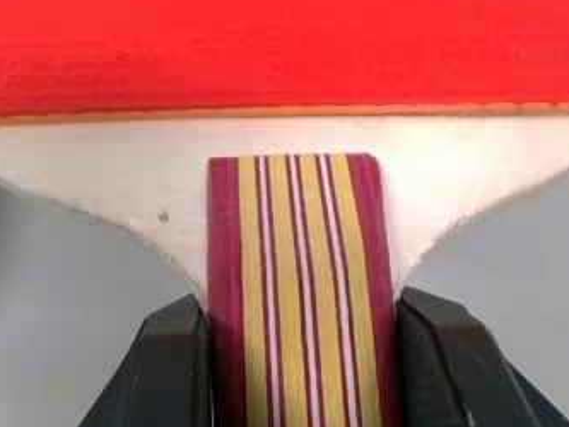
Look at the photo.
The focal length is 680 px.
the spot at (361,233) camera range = 0.092m
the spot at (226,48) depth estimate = 0.107m
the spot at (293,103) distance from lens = 0.106m
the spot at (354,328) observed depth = 0.083m
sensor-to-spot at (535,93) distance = 0.112m
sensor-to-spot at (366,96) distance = 0.107m
